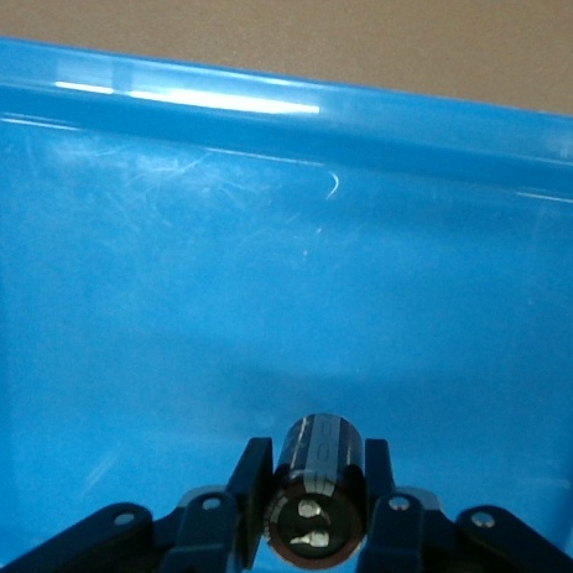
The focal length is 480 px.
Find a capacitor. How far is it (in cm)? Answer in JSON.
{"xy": [313, 526], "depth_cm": 13.8}
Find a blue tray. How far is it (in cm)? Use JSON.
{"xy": [201, 256], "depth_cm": 18.7}
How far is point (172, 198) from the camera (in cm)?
18.1
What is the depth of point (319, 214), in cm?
18.1
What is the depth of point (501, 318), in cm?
19.0
